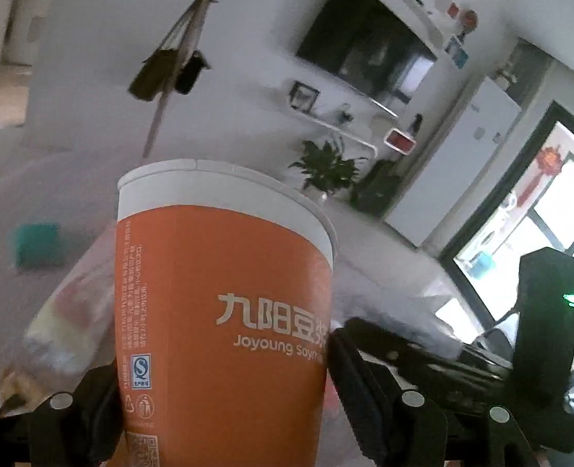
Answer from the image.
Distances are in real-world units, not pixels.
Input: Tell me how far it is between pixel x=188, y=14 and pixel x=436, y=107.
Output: ~221.2 centimetres.
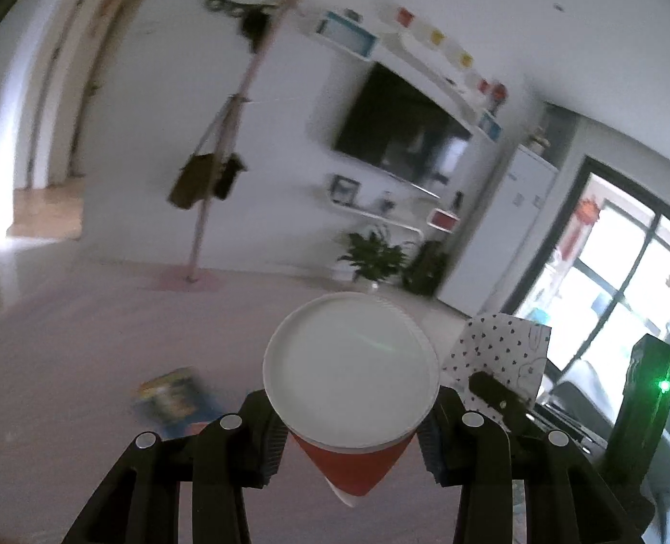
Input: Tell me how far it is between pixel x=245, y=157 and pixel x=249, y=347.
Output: ~142.9 centimetres.
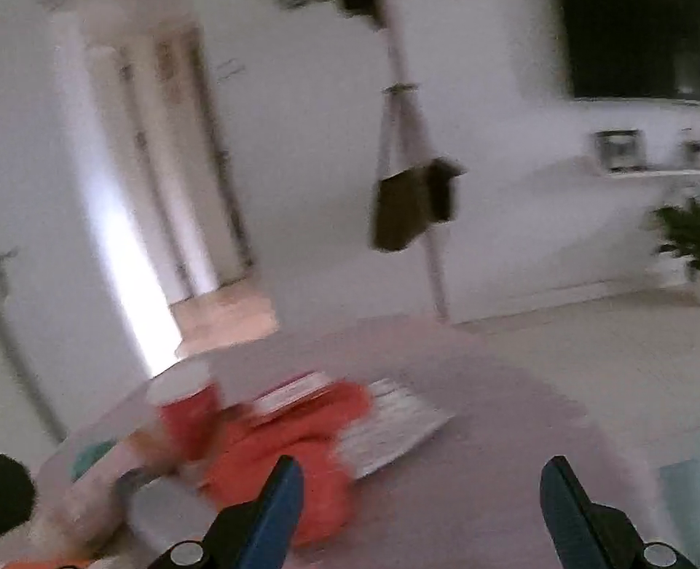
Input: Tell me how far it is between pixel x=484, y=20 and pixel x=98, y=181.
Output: ~189.9 centimetres.
